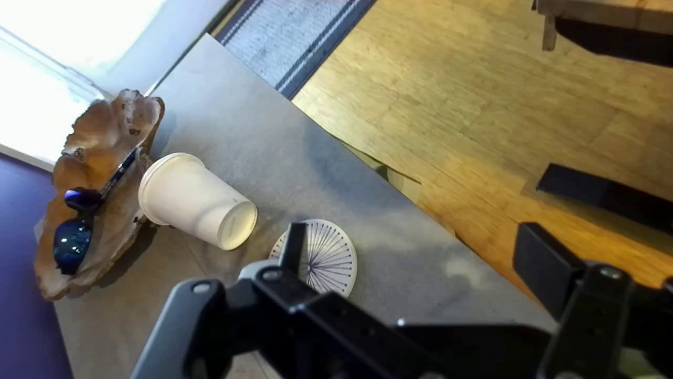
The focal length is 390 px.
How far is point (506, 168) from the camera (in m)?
1.122
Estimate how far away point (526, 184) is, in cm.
108.2
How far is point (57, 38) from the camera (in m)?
1.818
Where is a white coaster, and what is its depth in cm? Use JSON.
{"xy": [334, 257], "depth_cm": 37.9}
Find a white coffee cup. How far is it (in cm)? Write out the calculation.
Location: (197, 203)
Endpoints: (142, 177), (257, 221)
Apparent size = sqrt((257 - 142)^2 + (221 - 177)^2) = 123 px
Actual size: about 13.1 cm
Distance = focal length * actual size / apparent size = 390 * 13.1 / 123 = 41.5 cm
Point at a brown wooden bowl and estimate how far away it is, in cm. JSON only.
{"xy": [94, 131], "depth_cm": 61.0}
